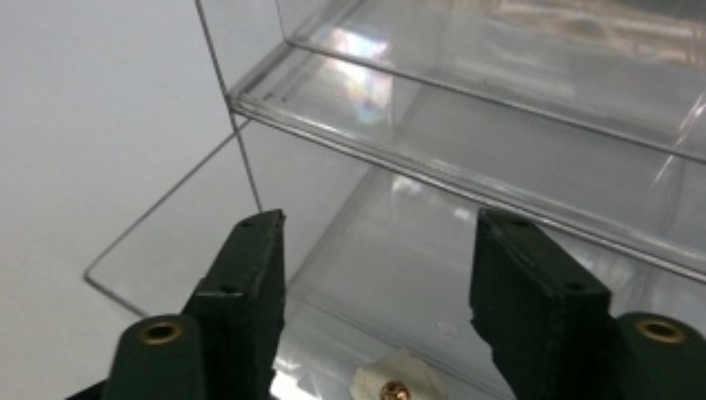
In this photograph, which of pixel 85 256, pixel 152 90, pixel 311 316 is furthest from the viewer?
pixel 152 90

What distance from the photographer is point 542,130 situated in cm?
28.9

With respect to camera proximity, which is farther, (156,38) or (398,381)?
(156,38)

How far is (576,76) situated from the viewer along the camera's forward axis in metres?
0.316

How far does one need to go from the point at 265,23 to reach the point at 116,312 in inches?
10.30

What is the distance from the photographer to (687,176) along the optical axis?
10.30 inches

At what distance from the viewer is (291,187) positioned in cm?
27.0

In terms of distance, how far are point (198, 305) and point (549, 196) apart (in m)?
0.224

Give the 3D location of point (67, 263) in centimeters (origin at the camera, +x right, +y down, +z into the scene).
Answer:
(-14.7, 3.3, 24.3)

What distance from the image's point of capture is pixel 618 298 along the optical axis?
0.718ft

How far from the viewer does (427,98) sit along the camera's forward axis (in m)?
0.313

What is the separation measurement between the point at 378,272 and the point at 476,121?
0.401ft

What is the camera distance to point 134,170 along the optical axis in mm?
285

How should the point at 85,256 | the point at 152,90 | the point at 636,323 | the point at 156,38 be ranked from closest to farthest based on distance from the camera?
the point at 636,323 < the point at 85,256 < the point at 152,90 < the point at 156,38

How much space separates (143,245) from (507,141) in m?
0.211

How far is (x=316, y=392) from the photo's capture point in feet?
0.643

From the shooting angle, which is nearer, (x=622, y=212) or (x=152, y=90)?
(x=622, y=212)

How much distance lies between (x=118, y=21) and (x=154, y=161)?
0.611 ft

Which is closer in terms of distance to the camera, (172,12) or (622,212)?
(622,212)

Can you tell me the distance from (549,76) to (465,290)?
0.562ft

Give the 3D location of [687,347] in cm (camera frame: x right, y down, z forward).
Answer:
(4.4, 1.9, 6.3)

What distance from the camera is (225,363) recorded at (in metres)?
0.071

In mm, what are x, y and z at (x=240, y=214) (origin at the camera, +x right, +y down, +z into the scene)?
(-61, 8, 260)
